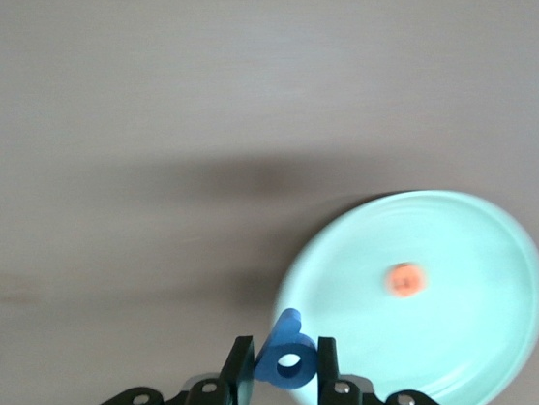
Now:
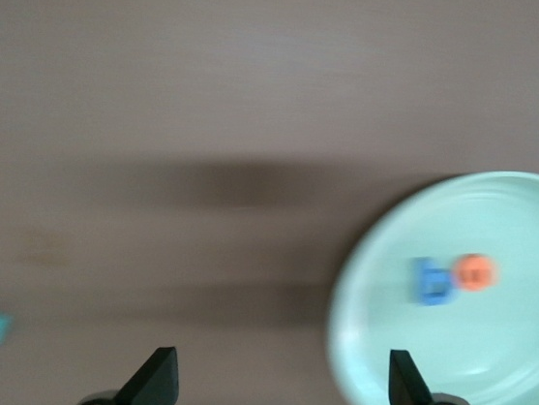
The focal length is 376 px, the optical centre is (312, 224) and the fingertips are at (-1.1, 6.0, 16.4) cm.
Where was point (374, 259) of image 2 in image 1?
[313, 266]
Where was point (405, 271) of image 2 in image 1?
[343, 278]
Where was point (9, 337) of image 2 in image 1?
out of view
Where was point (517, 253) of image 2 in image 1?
[445, 260]
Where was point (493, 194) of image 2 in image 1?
[422, 210]
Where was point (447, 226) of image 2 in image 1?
[378, 238]
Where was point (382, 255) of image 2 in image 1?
[320, 265]
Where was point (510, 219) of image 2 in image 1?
[436, 231]
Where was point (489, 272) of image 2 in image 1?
[419, 279]
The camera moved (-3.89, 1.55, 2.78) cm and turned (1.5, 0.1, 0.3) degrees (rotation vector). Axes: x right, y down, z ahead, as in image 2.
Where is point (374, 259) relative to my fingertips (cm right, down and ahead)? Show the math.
Match in image 1: (313, 266)
Lens distortion: small
With the camera's turn undone = (313, 266) rotated by (-1.5, -0.1, -0.3) degrees = (313, 276)
Shift in x = 313 - 374 = -61 px
Pixels from centre = 313 - 312 = 1 px
Depth = (focal length * move right - pixels from centre * move ahead) / shift = (376 * (-3.89) - 1 * 2.78) / (-61) = (-1462.64 - 2.78) / (-61) = -1465.42 / (-61) = 24.0 cm
Right of the camera = (x - centre x) * depth / focal length = (374 - 312) * 24.0 / 376 = 4.0 cm
Down from the camera = (y - centre y) * depth / focal length = (259 - 224) * 24.0 / 376 = 2.2 cm
From the fingertips = (right, down, depth) - fingertips = (4.0, 2.2, 24.0) - (-1.1, 6.0, 16.4) = (5.1, -3.8, 7.6) cm
Between the fingers? no
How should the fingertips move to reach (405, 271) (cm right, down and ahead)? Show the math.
Match in image 1: (343, 278)
Lens distortion: small
With the camera's turn undone = (343, 278) rotated by (-1.5, -0.1, -0.3) degrees = (343, 288)
Shift in x = 343 - 405 = -62 px
Pixels from centre = 343 - 312 = 31 px
Depth = (focal length * move right - pixels from centre * move ahead) / shift = (376 * (-3.89) - 31 * 2.78) / (-62) = (-1462.64 - 86.18) / (-62) = -1548.82 / (-62) = 25.0 cm
Right of the camera = (x - centre x) * depth / focal length = (405 - 312) * 25.0 / 376 = 6.2 cm
Down from the camera = (y - centre y) * depth / focal length = (271 - 224) * 25.0 / 376 = 3.1 cm
From the fingertips = (right, down, depth) - fingertips = (6.2, 3.1, 25.0) - (-1.1, 6.0, 16.4) = (7.3, -2.9, 8.6) cm
Between the fingers? no
